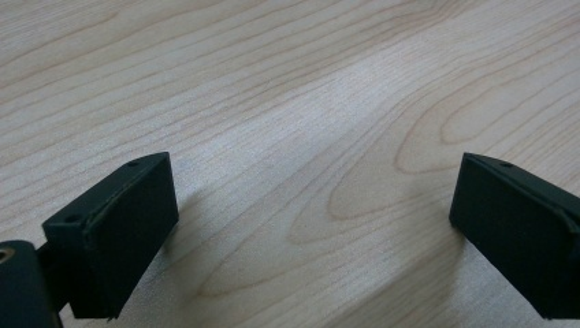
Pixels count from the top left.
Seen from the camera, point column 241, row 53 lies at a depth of 149 mm.
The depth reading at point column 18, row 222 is 112 mm.
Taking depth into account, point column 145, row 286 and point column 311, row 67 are 116 mm apart.
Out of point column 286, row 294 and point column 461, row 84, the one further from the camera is point column 461, row 84.
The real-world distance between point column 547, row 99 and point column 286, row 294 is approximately 150 mm.
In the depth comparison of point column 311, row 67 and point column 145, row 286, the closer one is point column 145, row 286.
